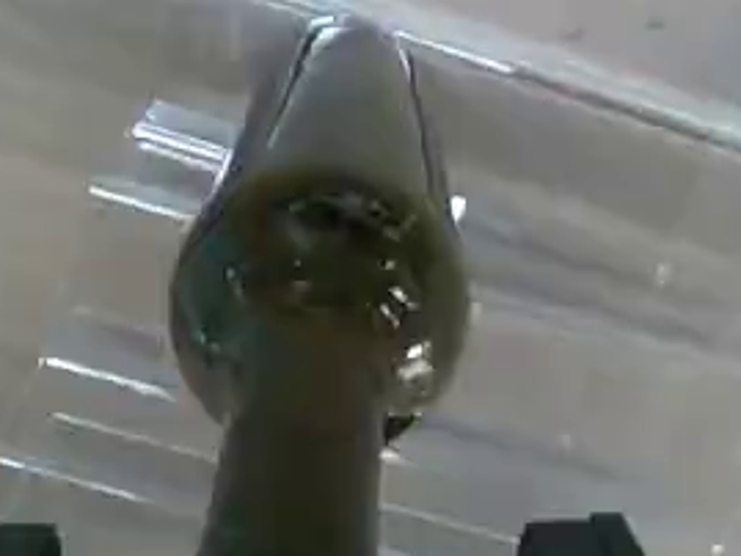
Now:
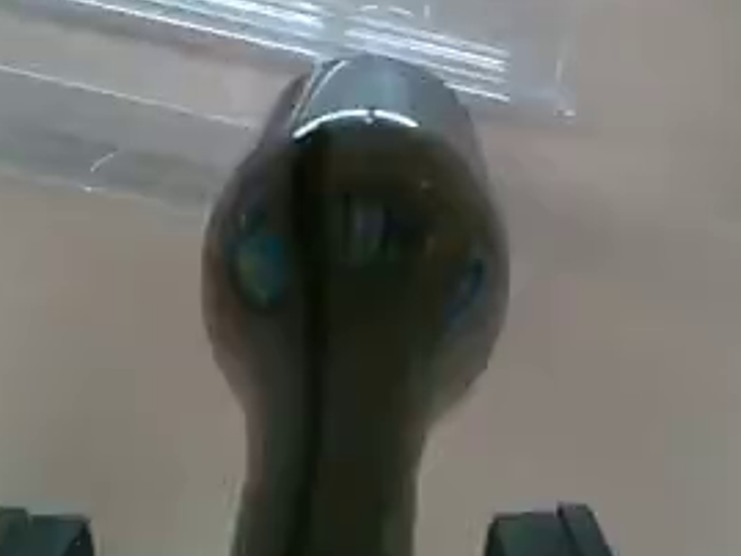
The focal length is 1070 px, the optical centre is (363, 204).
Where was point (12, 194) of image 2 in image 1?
[93, 550]
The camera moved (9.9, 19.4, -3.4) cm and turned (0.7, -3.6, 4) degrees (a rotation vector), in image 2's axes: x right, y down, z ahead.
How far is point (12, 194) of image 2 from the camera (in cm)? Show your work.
Match in image 1: (93, 550)
Lens distortion: small
With the camera's turn undone = (93, 550) rotated by (-0.7, 3.6, -4) degrees = (187, 575)
Shift in y = 575 - 194 = 381 px
Pixels from centre = 575 - 204 = 371 px
Depth = (focal length * move down - pixels from centre * move ahead) / shift = (1070 * 19.4 - 371 * (-3.4)) / 381 = (20758 - (-1261.4)) / 381 = 22019.4 / 381 = 57.8 cm
